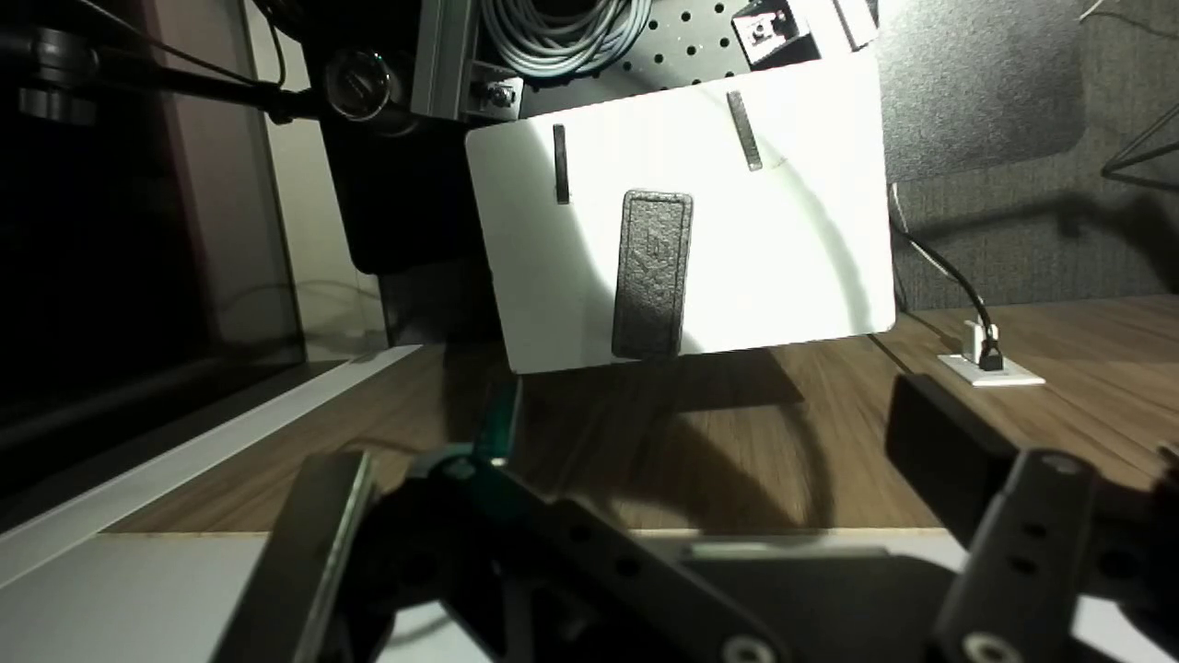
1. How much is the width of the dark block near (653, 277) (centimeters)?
5.2 centimeters
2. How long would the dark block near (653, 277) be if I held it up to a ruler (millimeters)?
125 millimeters
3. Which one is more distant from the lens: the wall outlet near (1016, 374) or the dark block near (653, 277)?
the wall outlet
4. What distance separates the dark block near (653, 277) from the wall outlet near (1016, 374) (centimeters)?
68.3 centimeters
